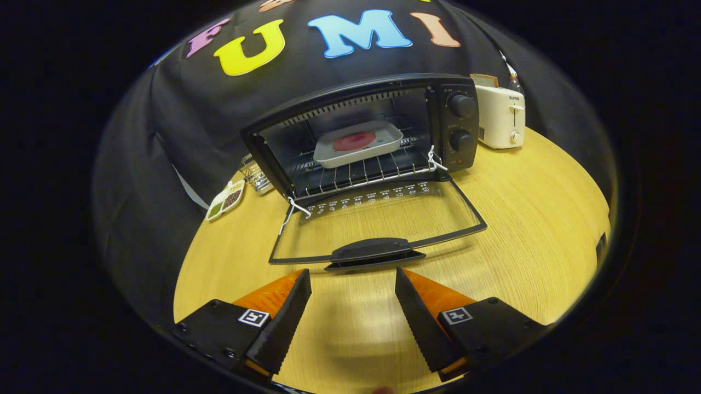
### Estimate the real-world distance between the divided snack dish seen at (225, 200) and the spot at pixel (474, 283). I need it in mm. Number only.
601

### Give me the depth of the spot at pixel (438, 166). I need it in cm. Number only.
21.8

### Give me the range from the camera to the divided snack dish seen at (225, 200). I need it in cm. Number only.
43.6

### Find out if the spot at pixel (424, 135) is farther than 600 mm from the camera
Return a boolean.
False

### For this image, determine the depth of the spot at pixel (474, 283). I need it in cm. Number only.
14.4

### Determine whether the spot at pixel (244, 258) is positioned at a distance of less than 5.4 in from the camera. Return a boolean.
False

